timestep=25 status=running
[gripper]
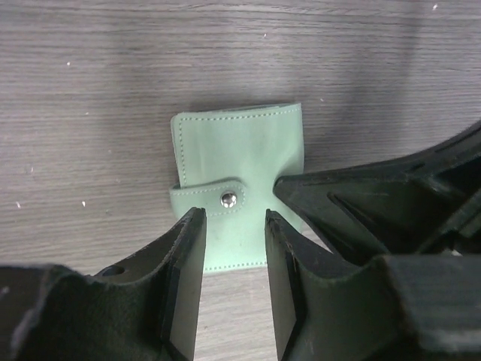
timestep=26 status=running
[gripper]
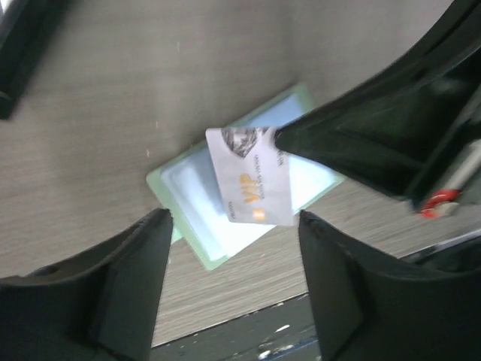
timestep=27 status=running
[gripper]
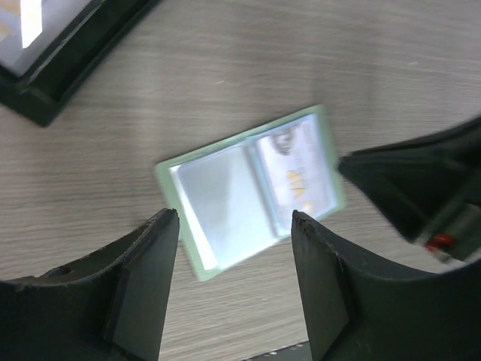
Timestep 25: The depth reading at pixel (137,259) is 83 mm.
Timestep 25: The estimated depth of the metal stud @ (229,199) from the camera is 178 mm.
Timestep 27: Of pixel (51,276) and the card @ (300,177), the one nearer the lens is pixel (51,276).
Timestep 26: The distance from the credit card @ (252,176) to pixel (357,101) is 84 mm.
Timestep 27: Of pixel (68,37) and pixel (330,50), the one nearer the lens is pixel (68,37).
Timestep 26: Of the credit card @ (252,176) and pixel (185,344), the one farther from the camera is pixel (185,344).
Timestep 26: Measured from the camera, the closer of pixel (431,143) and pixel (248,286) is pixel (431,143).
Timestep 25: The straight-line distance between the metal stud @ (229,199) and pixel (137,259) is 98 mm.
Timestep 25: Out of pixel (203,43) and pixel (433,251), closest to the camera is pixel (433,251).
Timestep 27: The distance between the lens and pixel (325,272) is 92 mm.
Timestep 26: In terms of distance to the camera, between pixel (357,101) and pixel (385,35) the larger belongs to pixel (385,35).
